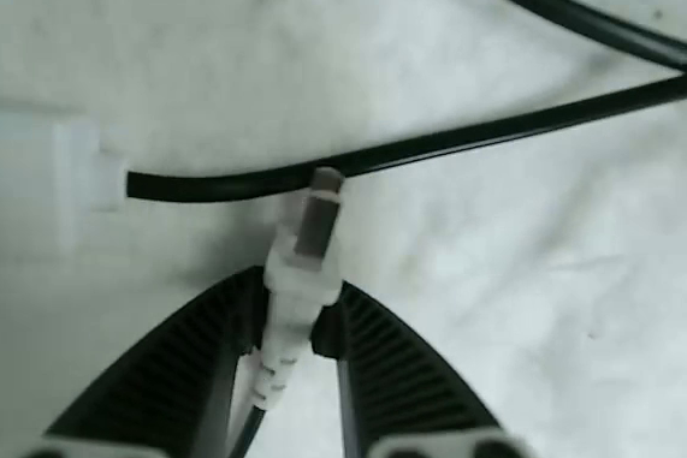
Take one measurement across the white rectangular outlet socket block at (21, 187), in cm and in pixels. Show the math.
Actual span ≈ 3.4 cm
Edges: (21, 109), (21, 260)
Span in pixels = 260 − 109 = 151 px
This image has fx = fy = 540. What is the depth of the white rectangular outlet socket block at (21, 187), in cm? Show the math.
Depth = focal length × actual span ÷ span in pixels = 540 × 3.4 ÷ 151 = 12.2 cm
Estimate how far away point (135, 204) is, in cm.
12.0
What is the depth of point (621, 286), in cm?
12.4
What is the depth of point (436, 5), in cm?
10.9
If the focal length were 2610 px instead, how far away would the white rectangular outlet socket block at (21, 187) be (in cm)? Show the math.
Depth = focal length × actual span ÷ span in pixels = 2610 × 3.4 ÷ 151 = 58.8 cm
